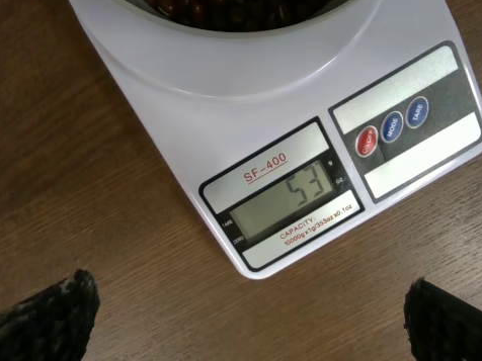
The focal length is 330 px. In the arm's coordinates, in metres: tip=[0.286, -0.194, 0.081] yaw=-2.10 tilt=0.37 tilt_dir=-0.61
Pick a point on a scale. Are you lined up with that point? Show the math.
Scale: pixel (310, 117)
Spot straight below the gripper: (251, 233)
Error right in the picture ≈ 0.028 m
Error up in the picture ≈ 0.058 m
Picture right, in the arm's axes = (cos(yaw), sin(yaw)) = (cos(-2.10), sin(-2.10)) = (-0.505, -0.863)
Picture up, in the arm's axes = (-sin(yaw), cos(yaw)) = (0.863, -0.505)
Move = error right * picture right + error up * picture up = 0.028 * (-0.505, -0.863) + 0.058 * (0.863, -0.505) = (0.036, -0.053) m
Target = tip + move = (0.286, -0.194) + (0.036, -0.053) = (0.322, -0.247) m
Length of the move = sqrt(0.036^2 + (-0.053)^2) = 0.064 m
Lined up (within 0.02 m)? 0.064 >= 0.02, so no
